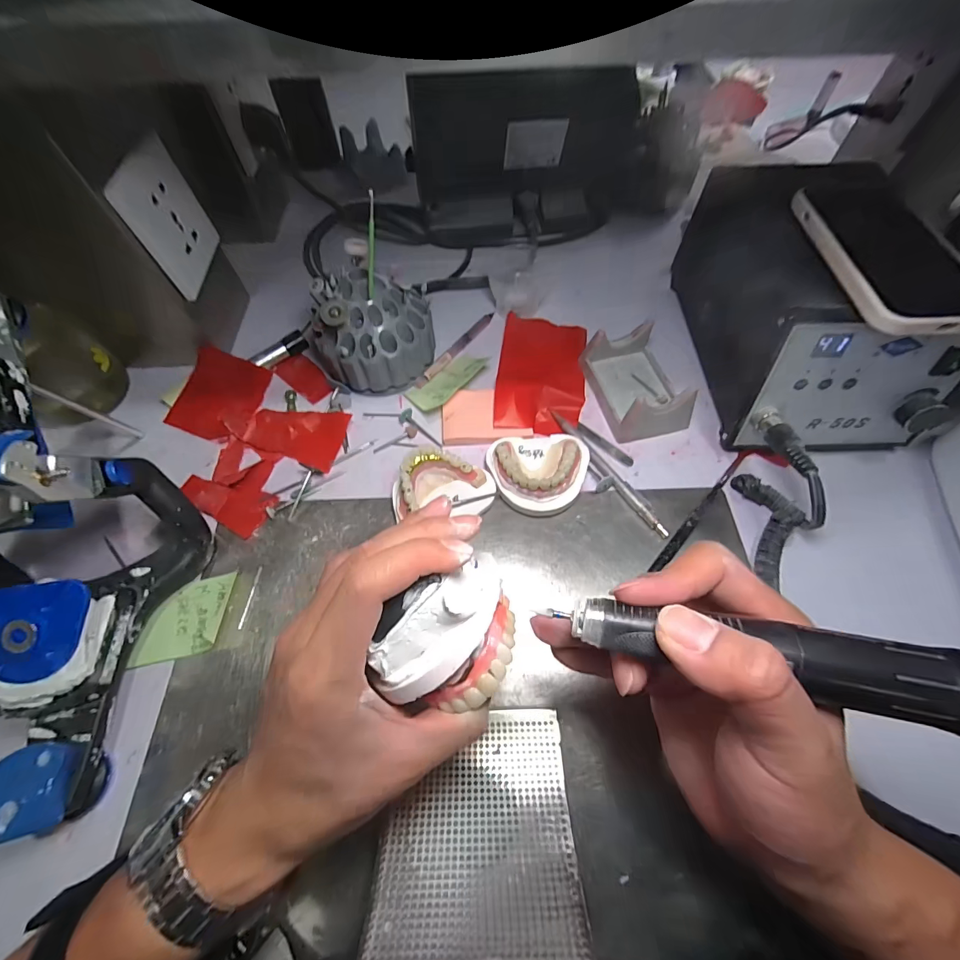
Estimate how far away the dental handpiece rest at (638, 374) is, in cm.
35.4
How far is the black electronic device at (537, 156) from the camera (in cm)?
43.3
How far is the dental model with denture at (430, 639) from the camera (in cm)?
17.2
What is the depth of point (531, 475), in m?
0.30
